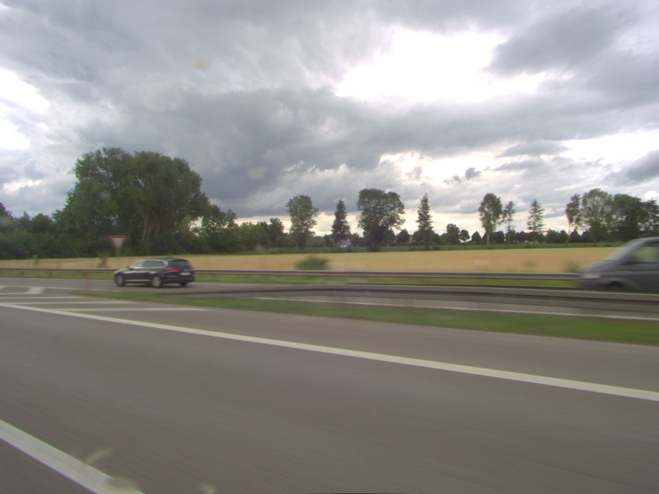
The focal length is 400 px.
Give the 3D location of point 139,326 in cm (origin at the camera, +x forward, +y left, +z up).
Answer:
(905, 412, -166)

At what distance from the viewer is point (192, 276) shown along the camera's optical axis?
2050cm

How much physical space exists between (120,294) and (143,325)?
7624 mm

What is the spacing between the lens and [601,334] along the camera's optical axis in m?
6.82

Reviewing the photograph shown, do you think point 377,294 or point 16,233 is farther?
point 16,233

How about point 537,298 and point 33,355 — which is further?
point 537,298

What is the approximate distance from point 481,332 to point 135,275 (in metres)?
18.8

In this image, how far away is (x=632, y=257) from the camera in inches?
458

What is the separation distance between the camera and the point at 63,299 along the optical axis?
15.2m

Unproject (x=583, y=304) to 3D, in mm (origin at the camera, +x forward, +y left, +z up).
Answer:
(7267, -4753, -1032)

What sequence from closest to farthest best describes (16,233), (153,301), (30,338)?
(30,338) → (153,301) → (16,233)

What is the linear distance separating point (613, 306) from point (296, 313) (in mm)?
6982

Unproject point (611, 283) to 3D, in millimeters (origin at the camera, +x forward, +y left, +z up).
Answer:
(10527, -7677, -962)

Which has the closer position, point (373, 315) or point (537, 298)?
point (537, 298)

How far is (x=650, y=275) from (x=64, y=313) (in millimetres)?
15578

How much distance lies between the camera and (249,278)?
1089 inches

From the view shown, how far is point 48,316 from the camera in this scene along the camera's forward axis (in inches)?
427

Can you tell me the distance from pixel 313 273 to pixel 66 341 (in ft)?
50.4

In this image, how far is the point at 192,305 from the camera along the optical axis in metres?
12.8

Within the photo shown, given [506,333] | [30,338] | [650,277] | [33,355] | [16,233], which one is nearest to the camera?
[33,355]

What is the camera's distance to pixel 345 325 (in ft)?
28.8

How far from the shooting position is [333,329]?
8.28 meters

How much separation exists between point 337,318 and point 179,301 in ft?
20.5
